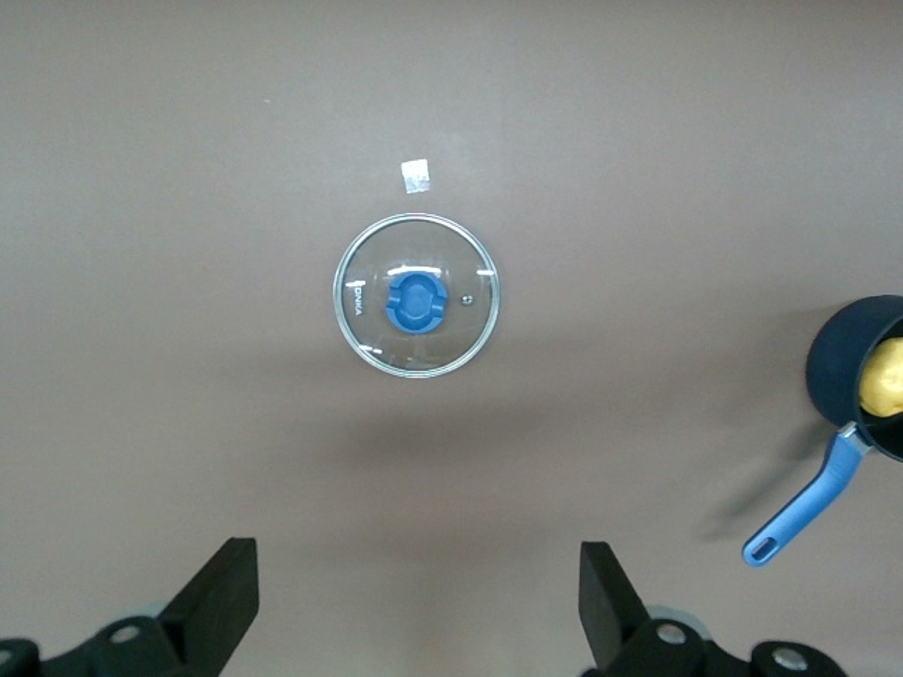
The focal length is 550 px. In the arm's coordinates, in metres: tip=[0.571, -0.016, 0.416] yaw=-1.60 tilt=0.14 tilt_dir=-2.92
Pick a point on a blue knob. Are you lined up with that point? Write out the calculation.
Blue knob: pixel (415, 309)
Spot straight below the gripper: (431, 323)
Error right in the picture ≈ -0.015 m
Error up in the picture ≈ 0.014 m
Picture right, in the arm's axes = (cos(yaw), sin(yaw)) = (cos(-1.60), sin(-1.60)) = (-0.029, -1.000)
Picture up, in the arm's axes = (-sin(yaw), cos(yaw)) = (1.000, -0.029)
Move = error right * picture right + error up * picture up = -0.015 * (-0.029, -1.000) + 0.014 * (1.000, -0.029) = (0.014, 0.015) m
New position = tip + move = (0.571, -0.016) + (0.014, 0.015) = (0.585, -0.001) m
Distance to move = sqrt(0.014^2 + 0.015^2) = 0.021 m
Lined up (within 0.02 m)? 0.021 >= 0.02, so no
